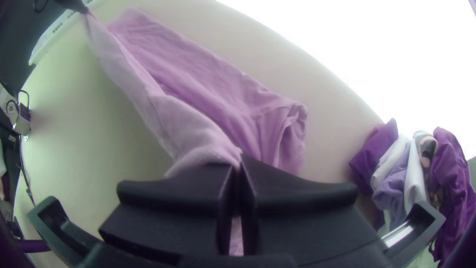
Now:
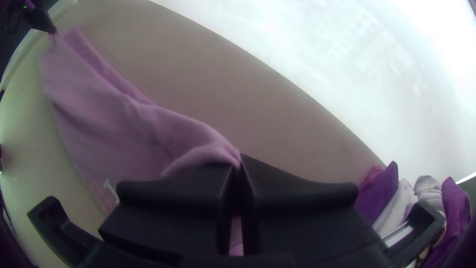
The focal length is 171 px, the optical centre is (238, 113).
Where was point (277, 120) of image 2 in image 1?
[311, 81]
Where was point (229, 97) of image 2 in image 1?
[280, 65]
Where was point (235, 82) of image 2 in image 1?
[283, 56]
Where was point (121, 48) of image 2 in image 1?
[193, 27]
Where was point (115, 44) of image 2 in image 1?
[186, 24]
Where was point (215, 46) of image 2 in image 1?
[267, 34]
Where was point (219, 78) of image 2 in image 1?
[273, 53]
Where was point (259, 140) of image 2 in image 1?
[302, 91]
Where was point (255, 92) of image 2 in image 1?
[296, 63]
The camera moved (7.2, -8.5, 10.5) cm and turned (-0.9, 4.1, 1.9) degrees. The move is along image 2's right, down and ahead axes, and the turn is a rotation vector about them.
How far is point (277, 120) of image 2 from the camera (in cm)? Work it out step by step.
In image 1: (311, 81)
Lens distortion: too large to triangulate
Estimated depth: about 22.8 cm
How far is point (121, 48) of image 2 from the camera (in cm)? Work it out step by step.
In image 1: (193, 27)
Lens distortion: too large to triangulate
Estimated depth: about 23.2 cm
